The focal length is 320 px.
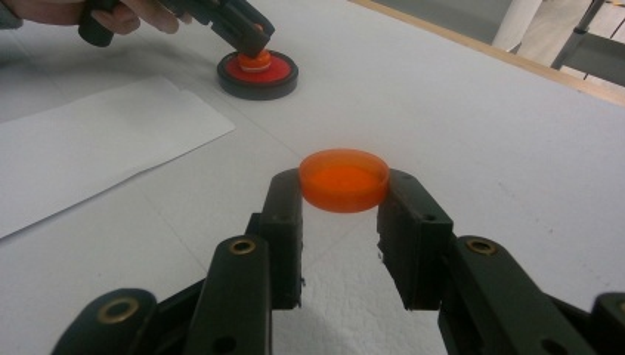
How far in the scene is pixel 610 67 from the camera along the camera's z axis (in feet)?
4.117

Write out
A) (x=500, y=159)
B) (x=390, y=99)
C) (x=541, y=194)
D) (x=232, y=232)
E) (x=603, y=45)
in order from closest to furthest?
(x=232, y=232)
(x=541, y=194)
(x=500, y=159)
(x=390, y=99)
(x=603, y=45)

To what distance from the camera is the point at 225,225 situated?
6.75 inches

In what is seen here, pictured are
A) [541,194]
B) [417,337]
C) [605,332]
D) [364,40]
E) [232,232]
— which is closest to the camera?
[605,332]

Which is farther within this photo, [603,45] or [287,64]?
[603,45]

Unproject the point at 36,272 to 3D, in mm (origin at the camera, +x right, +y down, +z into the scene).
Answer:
(-125, 43, 144)

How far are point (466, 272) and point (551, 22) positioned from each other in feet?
10.628

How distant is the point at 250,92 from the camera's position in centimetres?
25.4

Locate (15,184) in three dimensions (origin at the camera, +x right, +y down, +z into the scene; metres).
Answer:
(-0.165, 0.004, 0.178)

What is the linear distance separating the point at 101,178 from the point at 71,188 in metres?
0.015

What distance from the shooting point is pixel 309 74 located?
0.978 ft

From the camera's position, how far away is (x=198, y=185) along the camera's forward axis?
19.0 centimetres

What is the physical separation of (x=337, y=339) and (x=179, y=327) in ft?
0.297

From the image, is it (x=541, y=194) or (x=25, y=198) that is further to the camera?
(x=541, y=194)

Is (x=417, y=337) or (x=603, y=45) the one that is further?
(x=603, y=45)

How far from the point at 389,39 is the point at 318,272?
1.038 ft

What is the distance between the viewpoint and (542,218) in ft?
0.648

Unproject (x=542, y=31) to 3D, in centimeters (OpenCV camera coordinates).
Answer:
(165.7, -104.7, 228.8)

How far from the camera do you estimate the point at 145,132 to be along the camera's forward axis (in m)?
0.219

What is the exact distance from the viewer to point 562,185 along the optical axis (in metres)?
0.221

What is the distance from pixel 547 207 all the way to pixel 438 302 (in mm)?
176

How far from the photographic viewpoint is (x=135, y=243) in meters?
0.159

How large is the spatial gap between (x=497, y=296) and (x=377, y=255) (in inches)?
4.54
